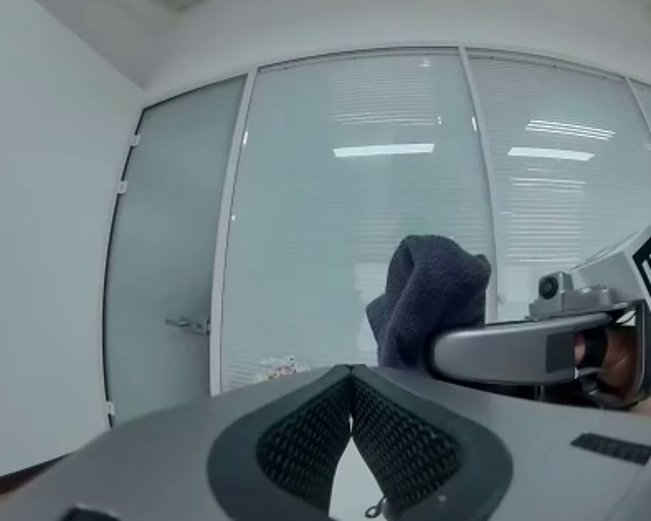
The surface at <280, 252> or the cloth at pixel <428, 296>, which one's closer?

cloth at pixel <428, 296>

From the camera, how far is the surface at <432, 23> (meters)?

0.933

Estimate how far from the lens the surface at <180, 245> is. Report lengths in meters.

1.154

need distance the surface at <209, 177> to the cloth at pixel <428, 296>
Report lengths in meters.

1.297

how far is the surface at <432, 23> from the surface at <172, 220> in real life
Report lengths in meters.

1.728

